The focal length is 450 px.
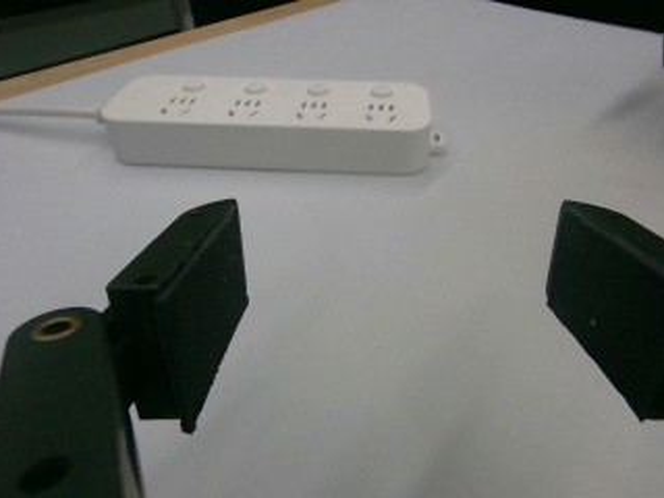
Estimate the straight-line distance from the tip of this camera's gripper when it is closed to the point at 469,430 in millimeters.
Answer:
87

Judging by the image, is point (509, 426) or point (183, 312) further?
point (509, 426)

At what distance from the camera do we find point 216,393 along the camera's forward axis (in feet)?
0.585

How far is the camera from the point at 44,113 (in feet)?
1.046

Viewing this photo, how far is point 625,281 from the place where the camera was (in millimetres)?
80

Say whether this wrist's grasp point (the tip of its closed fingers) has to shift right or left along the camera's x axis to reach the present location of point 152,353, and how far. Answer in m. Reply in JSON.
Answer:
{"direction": "left", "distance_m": 0.048}

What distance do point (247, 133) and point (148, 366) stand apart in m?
0.214

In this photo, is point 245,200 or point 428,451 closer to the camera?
point 428,451

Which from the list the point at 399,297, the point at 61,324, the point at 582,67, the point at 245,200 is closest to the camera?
the point at 61,324

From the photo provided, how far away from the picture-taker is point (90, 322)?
2.94 inches

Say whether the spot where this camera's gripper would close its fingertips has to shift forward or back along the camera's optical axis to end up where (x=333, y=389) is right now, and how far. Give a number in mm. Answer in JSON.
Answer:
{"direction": "forward", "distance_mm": 66}

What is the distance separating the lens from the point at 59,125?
1.117ft

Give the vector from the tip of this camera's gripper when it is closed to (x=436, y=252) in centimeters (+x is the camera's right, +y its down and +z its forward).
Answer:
(3.6, 0.0, 12.0)

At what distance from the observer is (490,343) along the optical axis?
0.187m

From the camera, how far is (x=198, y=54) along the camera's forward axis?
17.17 inches

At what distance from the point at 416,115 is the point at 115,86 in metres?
0.264

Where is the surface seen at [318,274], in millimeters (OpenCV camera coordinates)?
(-6, 13, 222)

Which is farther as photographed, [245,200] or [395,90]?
[395,90]

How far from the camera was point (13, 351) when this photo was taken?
0.226 feet

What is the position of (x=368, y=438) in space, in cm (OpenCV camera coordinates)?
(1.3, 6.8, 16.1)

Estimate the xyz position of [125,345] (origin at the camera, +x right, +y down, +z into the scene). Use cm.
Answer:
(-3.4, 1.6, 7.6)

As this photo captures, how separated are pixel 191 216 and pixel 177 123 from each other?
196mm

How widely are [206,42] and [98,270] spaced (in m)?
0.316

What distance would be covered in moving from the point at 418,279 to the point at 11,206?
9.31 inches

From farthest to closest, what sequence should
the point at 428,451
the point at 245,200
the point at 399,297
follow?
the point at 245,200
the point at 399,297
the point at 428,451

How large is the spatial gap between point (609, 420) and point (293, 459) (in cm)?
11.6

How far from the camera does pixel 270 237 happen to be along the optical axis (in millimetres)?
244
